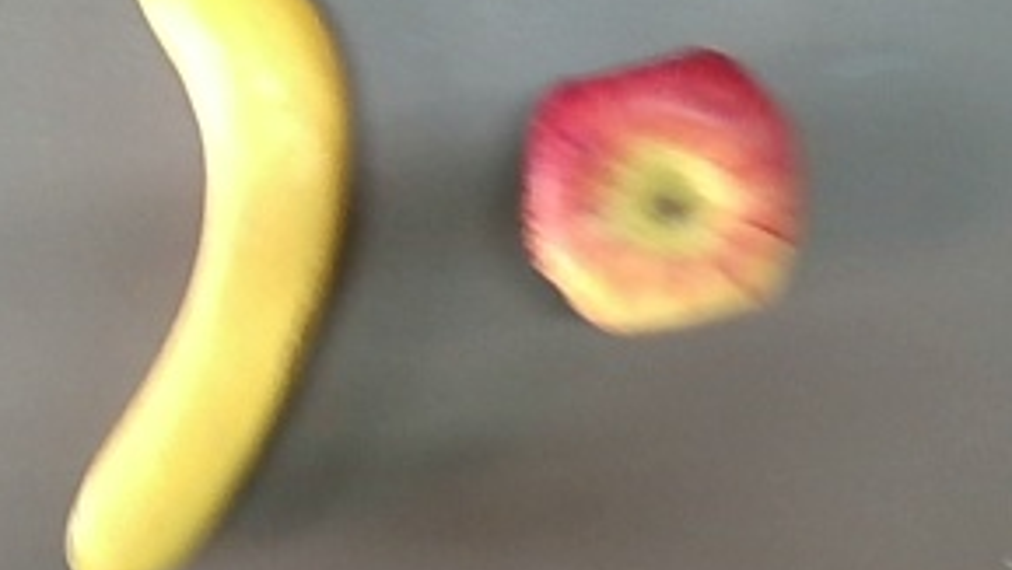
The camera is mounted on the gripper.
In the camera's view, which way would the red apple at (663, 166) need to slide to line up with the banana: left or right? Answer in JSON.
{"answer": "left"}

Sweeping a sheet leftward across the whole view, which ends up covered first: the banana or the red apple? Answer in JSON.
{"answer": "the red apple"}

